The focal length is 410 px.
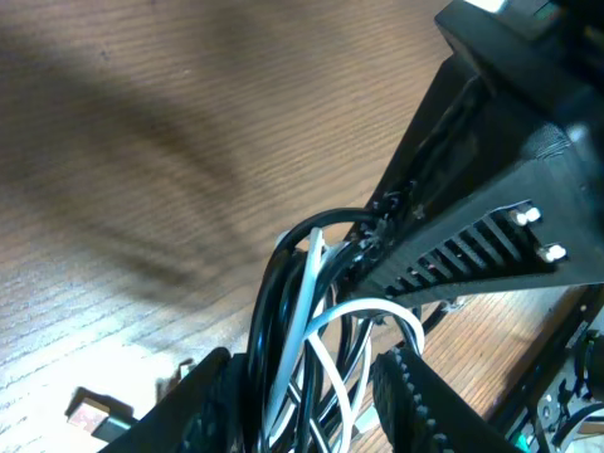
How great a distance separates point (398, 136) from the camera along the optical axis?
0.970 feet

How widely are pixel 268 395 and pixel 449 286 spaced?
0.06 meters

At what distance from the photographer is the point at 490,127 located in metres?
0.08

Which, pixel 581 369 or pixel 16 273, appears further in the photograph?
pixel 581 369

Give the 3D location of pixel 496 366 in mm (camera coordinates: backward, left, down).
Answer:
(-352, -171, 123)

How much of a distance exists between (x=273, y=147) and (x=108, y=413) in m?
0.16

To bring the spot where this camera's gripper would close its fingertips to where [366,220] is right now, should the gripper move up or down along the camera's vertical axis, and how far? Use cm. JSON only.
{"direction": "up", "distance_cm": 3.6}

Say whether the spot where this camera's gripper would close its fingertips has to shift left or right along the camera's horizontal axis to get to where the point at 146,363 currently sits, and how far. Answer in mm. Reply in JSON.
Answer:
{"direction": "left", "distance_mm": 76}

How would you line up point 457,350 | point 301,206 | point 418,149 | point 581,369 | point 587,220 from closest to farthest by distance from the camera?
point 587,220
point 418,149
point 301,206
point 457,350
point 581,369

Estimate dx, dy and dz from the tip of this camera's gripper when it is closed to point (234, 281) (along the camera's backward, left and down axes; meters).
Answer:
(-0.127, 0.038, -0.004)

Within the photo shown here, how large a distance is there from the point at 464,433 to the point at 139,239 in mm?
172

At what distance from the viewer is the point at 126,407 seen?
0.19 metres

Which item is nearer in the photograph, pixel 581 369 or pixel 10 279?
pixel 10 279

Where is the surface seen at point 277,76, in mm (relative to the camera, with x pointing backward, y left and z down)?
(-242, 14, -89)

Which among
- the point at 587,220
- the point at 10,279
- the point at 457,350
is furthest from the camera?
the point at 457,350

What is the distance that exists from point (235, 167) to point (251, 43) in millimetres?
73

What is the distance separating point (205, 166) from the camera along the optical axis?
0.709 feet

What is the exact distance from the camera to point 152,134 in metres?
0.20

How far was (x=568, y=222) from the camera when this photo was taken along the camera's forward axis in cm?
8.6

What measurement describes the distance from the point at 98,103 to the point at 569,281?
19.7cm

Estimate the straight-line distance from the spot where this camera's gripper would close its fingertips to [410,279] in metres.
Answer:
0.04

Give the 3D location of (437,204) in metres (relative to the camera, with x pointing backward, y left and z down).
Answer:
(-0.098, -0.033, -0.005)

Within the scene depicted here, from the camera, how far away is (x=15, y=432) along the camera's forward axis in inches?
6.61

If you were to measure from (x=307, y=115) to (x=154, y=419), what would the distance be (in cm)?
21.5

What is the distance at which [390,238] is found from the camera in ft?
0.37

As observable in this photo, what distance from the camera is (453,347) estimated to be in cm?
32.1

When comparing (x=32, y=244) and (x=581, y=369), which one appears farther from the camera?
(x=581, y=369)
